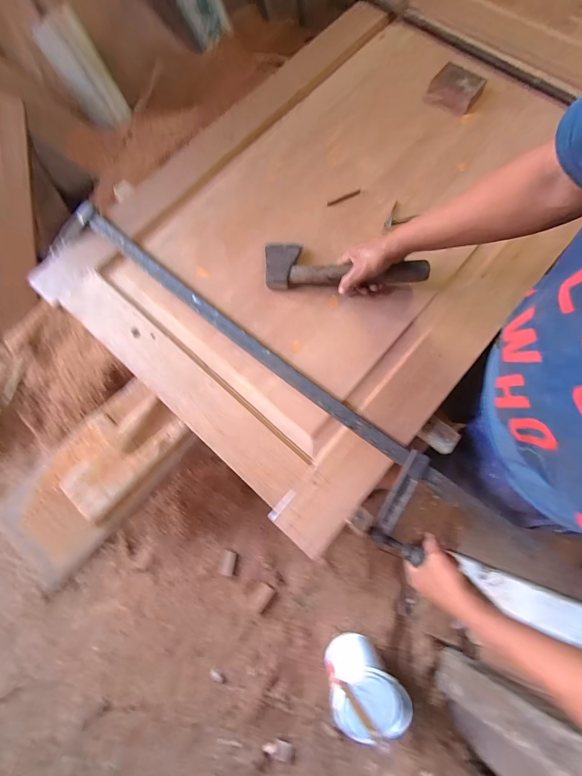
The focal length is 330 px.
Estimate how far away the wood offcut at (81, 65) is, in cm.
88.1
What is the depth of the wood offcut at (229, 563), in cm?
121.1
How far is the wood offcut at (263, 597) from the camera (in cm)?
118.9
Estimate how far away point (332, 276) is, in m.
0.637
